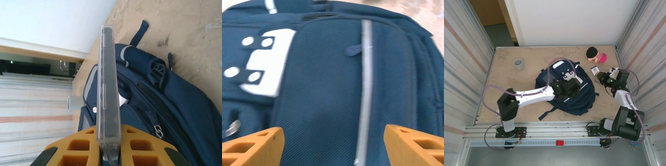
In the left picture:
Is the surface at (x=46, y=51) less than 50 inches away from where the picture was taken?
Yes.
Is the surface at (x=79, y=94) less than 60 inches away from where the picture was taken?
Yes.
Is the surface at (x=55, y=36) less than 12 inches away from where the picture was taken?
No.
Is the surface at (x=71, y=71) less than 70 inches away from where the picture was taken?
No.
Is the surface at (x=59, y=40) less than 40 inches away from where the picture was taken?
Yes.
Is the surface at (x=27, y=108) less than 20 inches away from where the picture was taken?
No.
